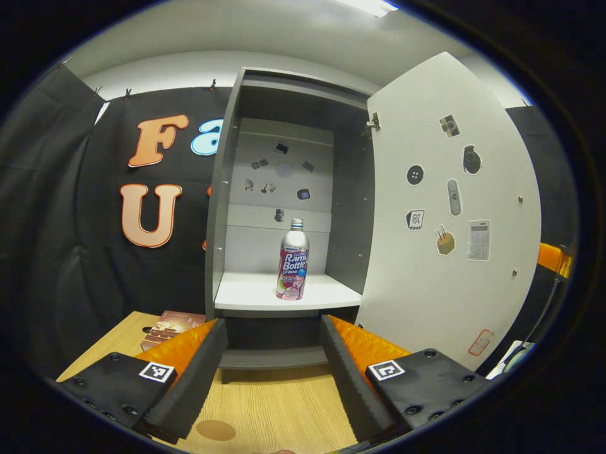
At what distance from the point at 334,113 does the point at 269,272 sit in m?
0.61

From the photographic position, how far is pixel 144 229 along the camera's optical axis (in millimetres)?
667

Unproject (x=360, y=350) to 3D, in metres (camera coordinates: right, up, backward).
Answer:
(0.036, -0.081, -0.094)

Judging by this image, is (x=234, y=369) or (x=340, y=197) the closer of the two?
(x=234, y=369)

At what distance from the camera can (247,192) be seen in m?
0.63

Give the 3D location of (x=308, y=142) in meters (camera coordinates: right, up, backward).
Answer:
(0.029, 0.345, -0.681)

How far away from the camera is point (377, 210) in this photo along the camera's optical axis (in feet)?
1.45

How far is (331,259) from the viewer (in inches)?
26.30

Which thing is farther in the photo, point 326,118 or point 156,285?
point 156,285

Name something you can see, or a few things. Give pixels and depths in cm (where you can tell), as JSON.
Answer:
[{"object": "capped silver bottle", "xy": [293, 260], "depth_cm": 41.6}, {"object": "wooden tabletop", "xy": [273, 403]}]

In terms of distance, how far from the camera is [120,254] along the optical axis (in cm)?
64.0

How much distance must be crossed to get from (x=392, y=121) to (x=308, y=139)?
37.3 centimetres

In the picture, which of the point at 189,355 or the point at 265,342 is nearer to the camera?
the point at 189,355

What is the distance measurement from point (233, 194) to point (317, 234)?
0.32m

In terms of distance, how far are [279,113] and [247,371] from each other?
942 millimetres

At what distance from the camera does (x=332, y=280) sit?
2.018 feet

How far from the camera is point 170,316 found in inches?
21.19

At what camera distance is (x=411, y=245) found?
33.0 cm
